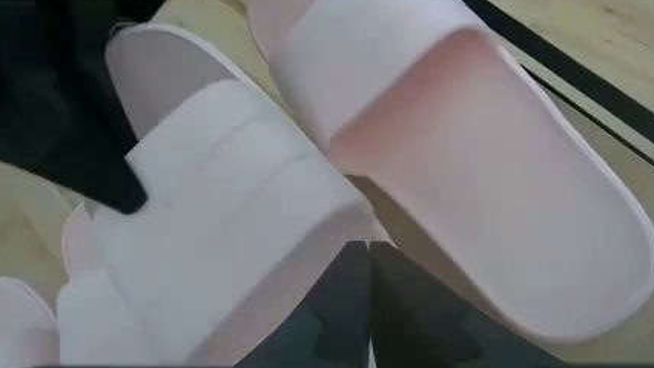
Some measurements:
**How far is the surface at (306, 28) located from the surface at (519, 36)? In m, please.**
About 0.257 m

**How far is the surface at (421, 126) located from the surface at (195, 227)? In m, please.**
About 0.116 m

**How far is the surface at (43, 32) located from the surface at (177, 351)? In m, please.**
About 0.120 m

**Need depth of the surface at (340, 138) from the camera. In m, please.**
About 0.237 m

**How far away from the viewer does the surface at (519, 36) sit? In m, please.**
About 0.431 m

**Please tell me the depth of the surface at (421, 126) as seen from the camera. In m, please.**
About 0.236 m

